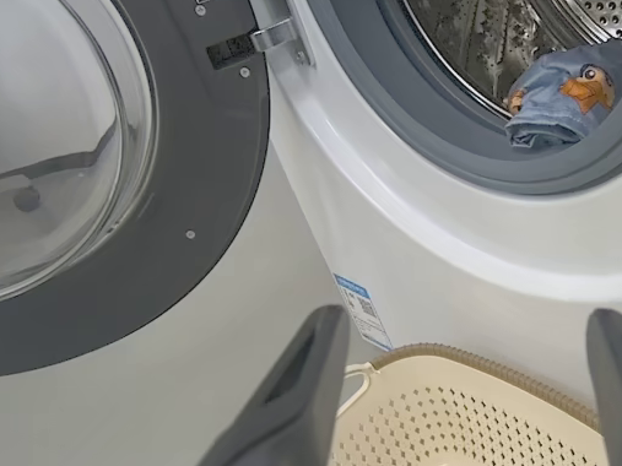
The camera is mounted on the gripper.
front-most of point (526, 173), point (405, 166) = point (526, 173)
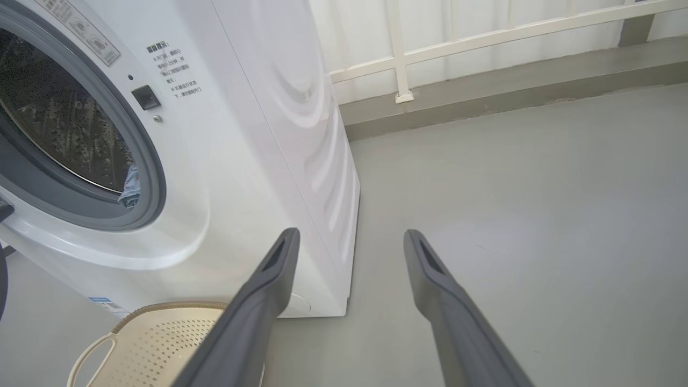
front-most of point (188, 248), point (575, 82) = point (188, 248)
